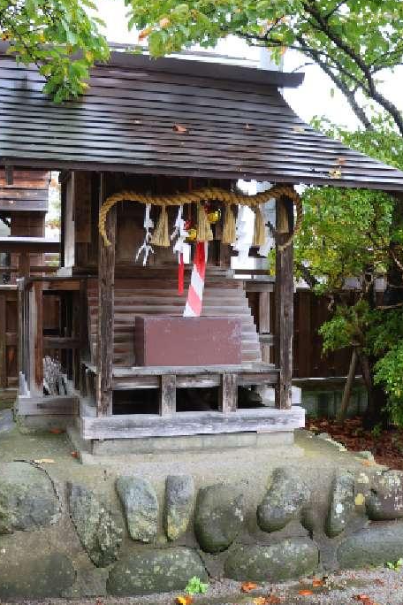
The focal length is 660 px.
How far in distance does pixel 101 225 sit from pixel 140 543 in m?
2.94

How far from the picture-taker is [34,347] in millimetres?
7668

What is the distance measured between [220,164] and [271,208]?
20.2 feet

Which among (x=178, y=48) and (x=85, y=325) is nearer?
(x=85, y=325)

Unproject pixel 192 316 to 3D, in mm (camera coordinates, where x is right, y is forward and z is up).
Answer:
(-96, 7004, -142)

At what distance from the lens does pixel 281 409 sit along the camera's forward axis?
7143 millimetres

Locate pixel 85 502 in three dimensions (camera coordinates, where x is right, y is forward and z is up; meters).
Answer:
(-1.01, 5.91, -1.74)

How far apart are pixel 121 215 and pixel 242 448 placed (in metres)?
2.83

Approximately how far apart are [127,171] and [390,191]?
2837 mm

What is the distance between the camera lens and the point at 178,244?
685cm

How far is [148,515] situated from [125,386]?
1.29m

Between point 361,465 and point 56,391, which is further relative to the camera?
point 56,391

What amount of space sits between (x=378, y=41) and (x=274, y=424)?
708 centimetres

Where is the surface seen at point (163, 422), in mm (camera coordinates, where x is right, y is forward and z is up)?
(-371, 6686, -1189)

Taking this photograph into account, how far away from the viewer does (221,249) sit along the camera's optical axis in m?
7.71

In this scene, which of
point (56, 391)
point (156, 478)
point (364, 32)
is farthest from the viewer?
point (364, 32)

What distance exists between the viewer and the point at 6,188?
12.6m

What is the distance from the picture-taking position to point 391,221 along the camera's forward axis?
9.05m

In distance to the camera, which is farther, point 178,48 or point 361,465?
point 178,48

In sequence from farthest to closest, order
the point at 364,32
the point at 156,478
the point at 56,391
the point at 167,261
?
1. the point at 364,32
2. the point at 56,391
3. the point at 167,261
4. the point at 156,478

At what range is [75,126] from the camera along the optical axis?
6613 millimetres

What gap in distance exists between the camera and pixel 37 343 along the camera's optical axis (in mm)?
7661

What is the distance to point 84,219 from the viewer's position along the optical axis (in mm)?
7553
